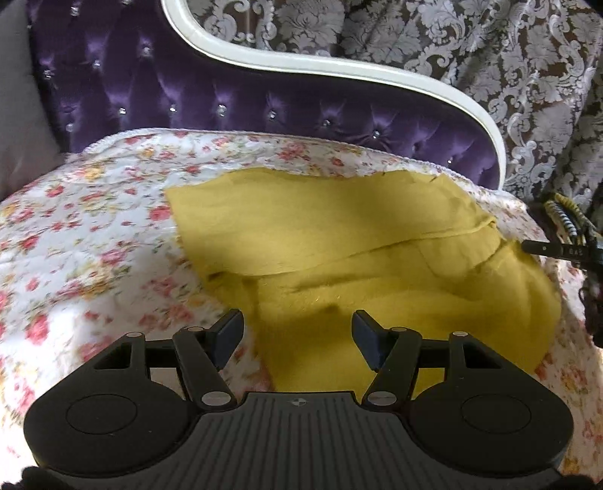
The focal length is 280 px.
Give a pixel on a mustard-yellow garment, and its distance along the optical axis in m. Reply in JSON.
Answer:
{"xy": [339, 241], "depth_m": 0.242}

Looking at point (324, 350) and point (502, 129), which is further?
point (502, 129)

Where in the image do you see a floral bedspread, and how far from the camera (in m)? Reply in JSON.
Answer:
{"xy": [94, 234], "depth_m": 0.201}

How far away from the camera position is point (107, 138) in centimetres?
36.3

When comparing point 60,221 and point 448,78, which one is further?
point 448,78

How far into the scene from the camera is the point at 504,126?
48.3cm

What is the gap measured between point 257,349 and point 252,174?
0.699ft

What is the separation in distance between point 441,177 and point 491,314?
0.953ft

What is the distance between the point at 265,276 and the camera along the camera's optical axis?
0.635 ft

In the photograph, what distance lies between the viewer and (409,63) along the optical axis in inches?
16.12

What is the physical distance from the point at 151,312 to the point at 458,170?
58.2 centimetres

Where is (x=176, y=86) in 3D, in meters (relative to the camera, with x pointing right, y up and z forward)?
(-0.199, 0.276, 0.375)

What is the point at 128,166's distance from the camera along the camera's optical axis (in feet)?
0.969

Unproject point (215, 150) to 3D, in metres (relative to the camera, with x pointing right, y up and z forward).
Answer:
(-0.113, 0.143, 0.364)

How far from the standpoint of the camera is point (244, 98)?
0.413 meters

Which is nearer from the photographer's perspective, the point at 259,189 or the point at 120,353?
the point at 120,353

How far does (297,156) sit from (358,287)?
0.252 m

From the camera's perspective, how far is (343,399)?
60 millimetres

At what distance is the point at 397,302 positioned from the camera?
197 mm
